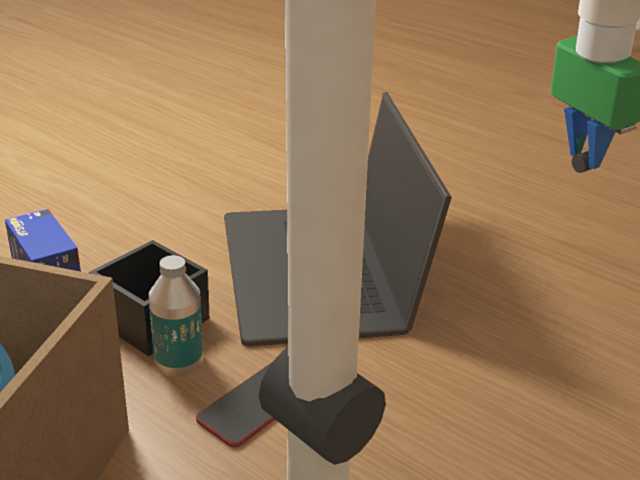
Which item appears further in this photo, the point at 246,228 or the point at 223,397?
the point at 246,228

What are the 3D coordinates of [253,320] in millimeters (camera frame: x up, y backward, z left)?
(-112, -1154, 93)

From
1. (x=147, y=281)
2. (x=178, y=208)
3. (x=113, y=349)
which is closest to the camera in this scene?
(x=113, y=349)

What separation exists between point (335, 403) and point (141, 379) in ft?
1.417

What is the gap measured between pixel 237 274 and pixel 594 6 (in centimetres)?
64.8

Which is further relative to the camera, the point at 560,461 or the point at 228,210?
the point at 228,210

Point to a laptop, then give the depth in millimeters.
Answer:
(388, 246), 1252 millimeters

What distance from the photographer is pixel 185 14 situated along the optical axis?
236.2 cm

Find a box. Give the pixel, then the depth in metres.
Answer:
(41, 241), 1.199 metres

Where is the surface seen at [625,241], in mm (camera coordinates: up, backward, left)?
(-3, -1397, -515)

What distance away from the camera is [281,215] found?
140.1cm

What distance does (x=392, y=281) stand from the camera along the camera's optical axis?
1.222m

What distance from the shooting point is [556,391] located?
1.072m

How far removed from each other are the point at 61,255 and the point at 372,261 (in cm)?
46.4

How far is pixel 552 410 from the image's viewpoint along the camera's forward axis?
1.042m

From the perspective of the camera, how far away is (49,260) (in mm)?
1174

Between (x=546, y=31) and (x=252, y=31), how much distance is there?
2.744ft

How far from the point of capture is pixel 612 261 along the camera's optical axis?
1343 mm

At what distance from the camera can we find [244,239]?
1332 millimetres
